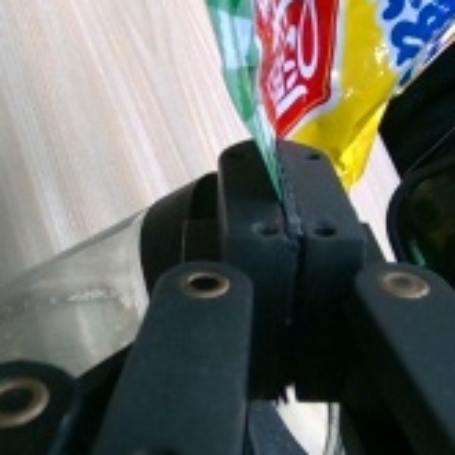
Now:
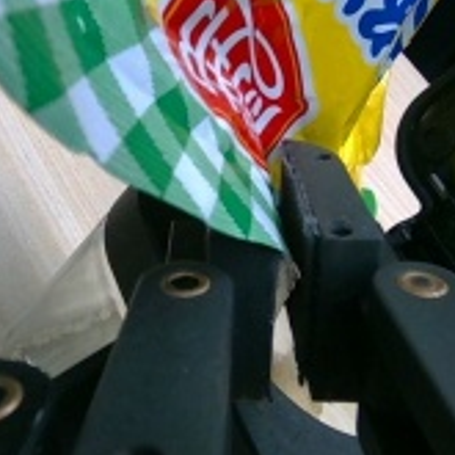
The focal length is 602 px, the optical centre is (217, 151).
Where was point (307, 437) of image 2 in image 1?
out of view
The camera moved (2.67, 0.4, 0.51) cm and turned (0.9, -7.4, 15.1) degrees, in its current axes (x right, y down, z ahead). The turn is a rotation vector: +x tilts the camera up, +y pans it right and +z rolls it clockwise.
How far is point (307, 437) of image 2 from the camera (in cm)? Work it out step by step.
Same point in image 1: out of view, so can't triangulate
Depth ≈ 7.7 cm
